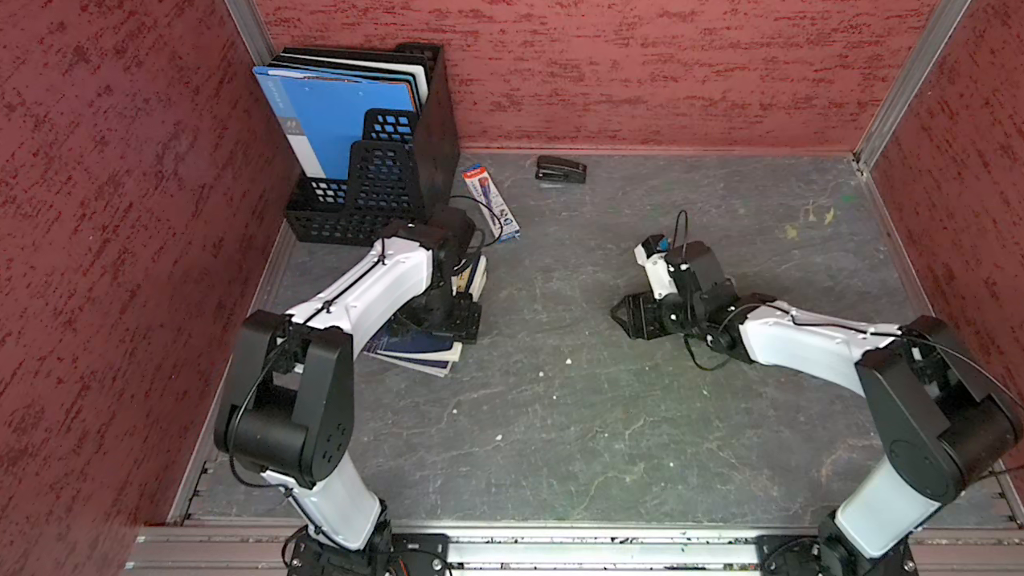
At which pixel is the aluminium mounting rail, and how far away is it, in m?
(543, 569), 0.768 m
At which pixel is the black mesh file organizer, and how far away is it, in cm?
(407, 161), 88.2 cm
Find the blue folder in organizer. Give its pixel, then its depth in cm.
(322, 116), 94.0 cm
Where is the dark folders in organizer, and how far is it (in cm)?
(335, 61), 92.6 cm
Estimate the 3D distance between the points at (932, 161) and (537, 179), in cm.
74.0
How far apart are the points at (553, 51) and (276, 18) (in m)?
0.492
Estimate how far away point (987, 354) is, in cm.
92.2
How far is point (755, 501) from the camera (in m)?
0.810
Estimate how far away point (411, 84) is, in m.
0.905
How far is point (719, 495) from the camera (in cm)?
81.7
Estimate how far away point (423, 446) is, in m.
0.855
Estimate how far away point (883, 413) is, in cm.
49.1
